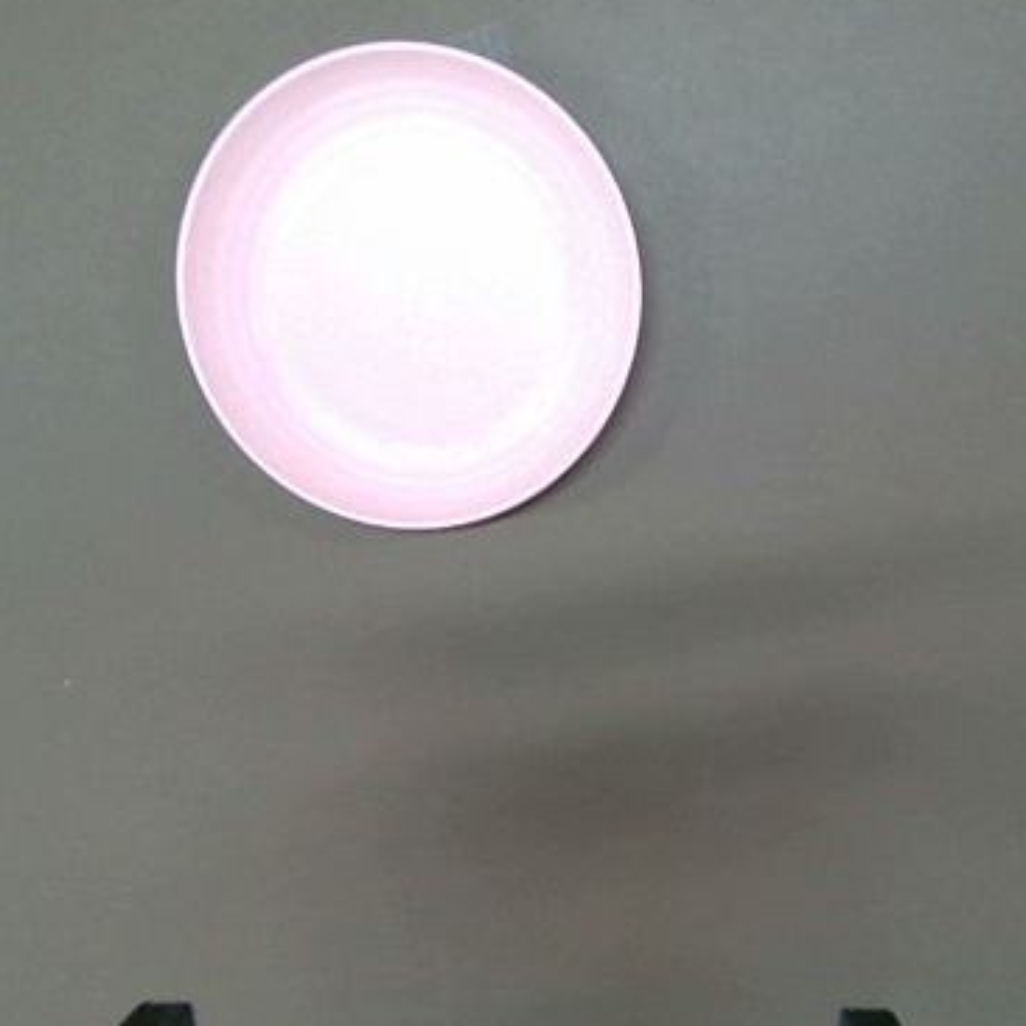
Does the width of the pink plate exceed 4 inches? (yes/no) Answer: Yes
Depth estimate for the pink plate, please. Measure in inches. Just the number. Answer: 18.4
